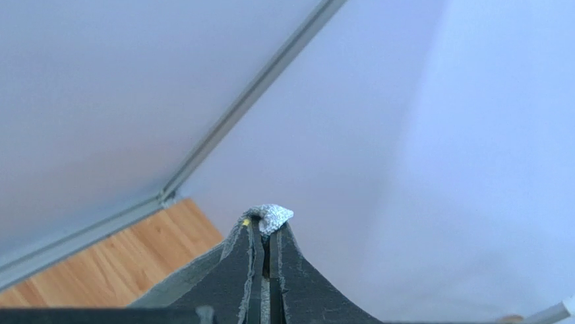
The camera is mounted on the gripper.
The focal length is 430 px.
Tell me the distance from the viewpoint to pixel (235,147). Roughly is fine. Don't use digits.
Ninety-four centimetres.
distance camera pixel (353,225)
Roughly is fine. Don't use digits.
Eighty-six centimetres.
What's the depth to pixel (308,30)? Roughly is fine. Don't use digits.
Eighty-one centimetres.
